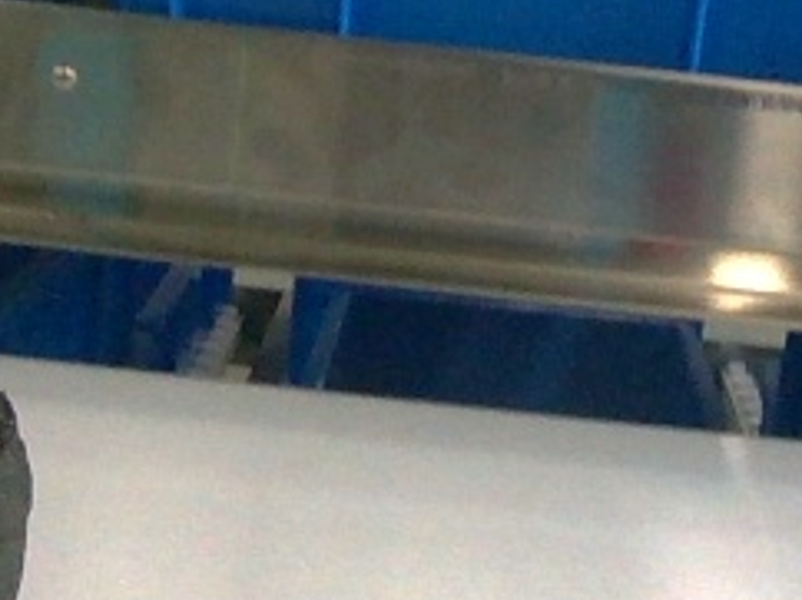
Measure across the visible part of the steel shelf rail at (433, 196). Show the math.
True size: about 9.7 cm
Endpoints: (424, 284), (450, 50)
Apparent size = sqrt((450 - 424)^2 + (284 - 50)^2) = 235 px
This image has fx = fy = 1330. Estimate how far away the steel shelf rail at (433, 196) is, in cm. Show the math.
Distance = focal length * true size / apparent size = 1330 * 9.7 / 235 = 54.9 cm
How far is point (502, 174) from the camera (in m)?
0.514
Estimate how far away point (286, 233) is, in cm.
52.8
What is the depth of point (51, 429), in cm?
55.3
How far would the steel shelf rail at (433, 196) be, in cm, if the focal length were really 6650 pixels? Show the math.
Distance = focal length * true size / apparent size = 6650 * 9.7 / 235 = 274.5 cm
